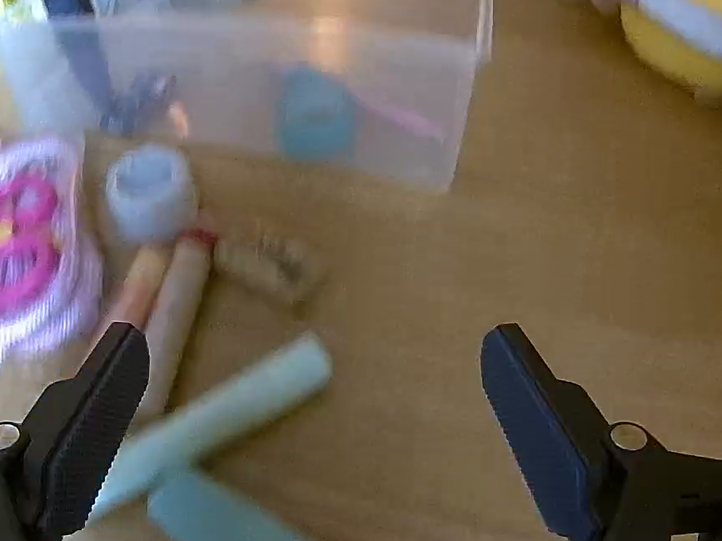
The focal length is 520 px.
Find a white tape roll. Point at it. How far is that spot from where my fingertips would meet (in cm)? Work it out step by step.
Where the fingertips would meet: at (316, 342), depth ≈ 12.9 cm
White tape roll: at (152, 191), depth ≈ 20.6 cm
Forward = object depth - fingertip depth = 20.6 - 12.9 = 7.7 cm
Right of the fingertips ≈ -6.7 cm
Down from the fingertips ≈ -4.1 cm
Straight-line distance = sqrt(forward^2 + right^2 + down^2) = sqrt(7.7^2 + (-6.7)^2 + (-4.1)^2) = 11.0 cm
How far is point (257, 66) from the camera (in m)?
0.209
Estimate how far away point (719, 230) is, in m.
0.194
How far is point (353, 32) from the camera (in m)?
0.183
